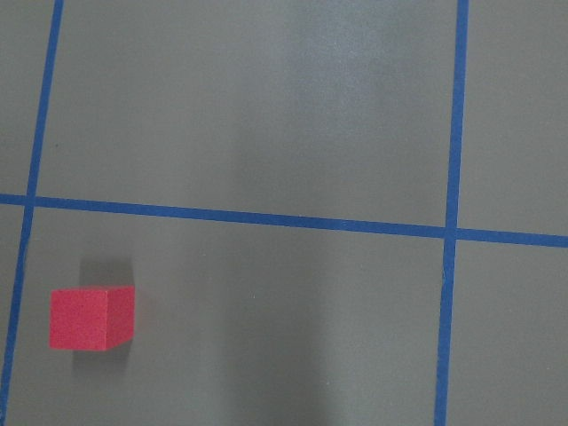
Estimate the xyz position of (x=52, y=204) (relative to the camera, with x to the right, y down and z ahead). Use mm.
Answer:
(-229, -7, 404)

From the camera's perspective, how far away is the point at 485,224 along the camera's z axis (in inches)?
14.29

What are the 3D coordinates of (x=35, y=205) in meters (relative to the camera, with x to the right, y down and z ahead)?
(-0.247, -0.006, 0.406)

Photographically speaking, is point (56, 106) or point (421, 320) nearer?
point (421, 320)

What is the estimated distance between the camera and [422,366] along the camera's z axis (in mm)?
359

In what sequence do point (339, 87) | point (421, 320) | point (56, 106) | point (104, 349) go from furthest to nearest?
1. point (56, 106)
2. point (339, 87)
3. point (421, 320)
4. point (104, 349)

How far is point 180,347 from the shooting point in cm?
38.1

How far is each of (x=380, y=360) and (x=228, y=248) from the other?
170mm

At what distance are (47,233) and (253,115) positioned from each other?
0.766 feet

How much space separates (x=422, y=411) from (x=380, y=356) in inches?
2.29

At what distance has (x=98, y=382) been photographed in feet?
1.264

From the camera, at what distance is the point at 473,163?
0.368 m

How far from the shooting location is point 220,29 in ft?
1.319

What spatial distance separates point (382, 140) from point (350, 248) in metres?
0.104

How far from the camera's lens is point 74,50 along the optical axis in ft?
1.365

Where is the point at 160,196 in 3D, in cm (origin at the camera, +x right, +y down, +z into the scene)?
(-11.9, -1.4, 39.4)

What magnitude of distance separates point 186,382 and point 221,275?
0.103 m

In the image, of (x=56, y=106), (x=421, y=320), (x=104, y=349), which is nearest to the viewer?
(x=104, y=349)

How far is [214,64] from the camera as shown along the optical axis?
40.0cm

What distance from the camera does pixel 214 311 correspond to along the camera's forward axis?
1.248 feet

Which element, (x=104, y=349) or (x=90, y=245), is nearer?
(x=104, y=349)

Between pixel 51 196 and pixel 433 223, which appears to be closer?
pixel 433 223

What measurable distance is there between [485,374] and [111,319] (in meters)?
0.325
